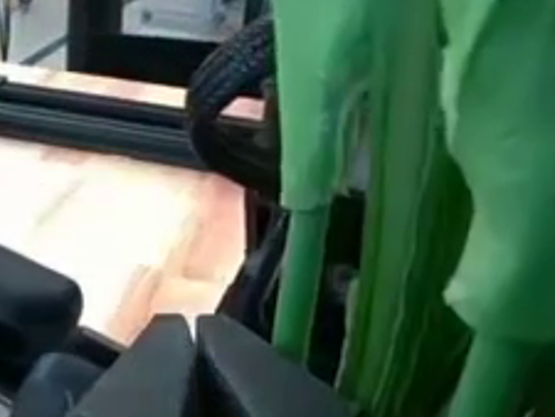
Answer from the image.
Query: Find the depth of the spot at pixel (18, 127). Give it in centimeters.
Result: 57.1
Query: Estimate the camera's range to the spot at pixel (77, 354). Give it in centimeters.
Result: 15.2
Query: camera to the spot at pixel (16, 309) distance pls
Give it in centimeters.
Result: 14.6
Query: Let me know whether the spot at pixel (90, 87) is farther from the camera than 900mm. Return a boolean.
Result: false
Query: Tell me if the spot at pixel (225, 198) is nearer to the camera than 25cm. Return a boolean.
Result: false
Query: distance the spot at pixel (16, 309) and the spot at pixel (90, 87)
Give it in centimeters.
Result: 54.4
